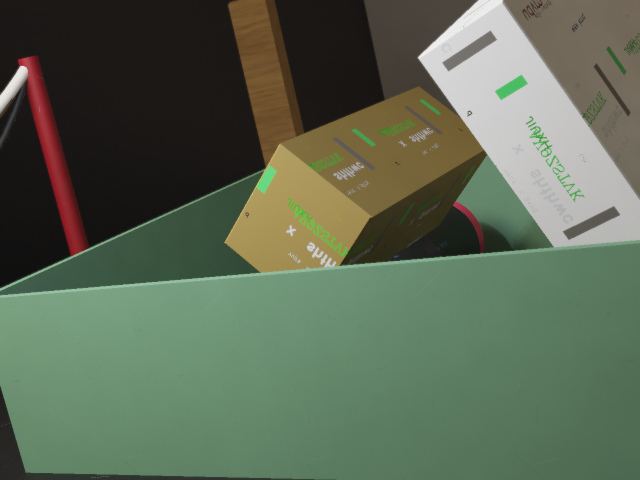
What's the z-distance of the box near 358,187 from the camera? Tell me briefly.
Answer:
64.0 cm.
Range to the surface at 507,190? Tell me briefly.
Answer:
96.2 cm or so.
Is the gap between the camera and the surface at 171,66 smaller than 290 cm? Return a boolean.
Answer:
False
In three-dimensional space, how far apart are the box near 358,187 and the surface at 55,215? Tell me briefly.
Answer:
approx 369.9 cm
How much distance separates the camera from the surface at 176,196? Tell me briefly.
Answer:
Estimated at 452.5 cm.
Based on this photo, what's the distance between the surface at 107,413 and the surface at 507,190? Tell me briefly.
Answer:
About 41.5 cm, straight-line.
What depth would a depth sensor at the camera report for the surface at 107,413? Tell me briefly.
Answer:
70.2 cm, roughly.
